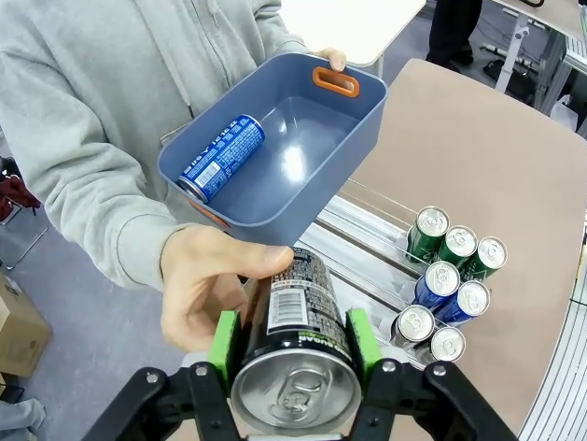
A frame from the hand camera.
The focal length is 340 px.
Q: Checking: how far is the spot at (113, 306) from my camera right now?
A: Roughly 158 centimetres.
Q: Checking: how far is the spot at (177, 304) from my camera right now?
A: Roughly 21 centimetres.
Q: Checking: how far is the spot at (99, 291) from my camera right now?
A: Roughly 163 centimetres.
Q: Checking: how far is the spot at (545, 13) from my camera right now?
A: Roughly 101 centimetres.
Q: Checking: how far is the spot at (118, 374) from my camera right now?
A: Roughly 140 centimetres.
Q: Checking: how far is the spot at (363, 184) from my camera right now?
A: Roughly 69 centimetres.
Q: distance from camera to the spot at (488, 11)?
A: Roughly 250 centimetres.
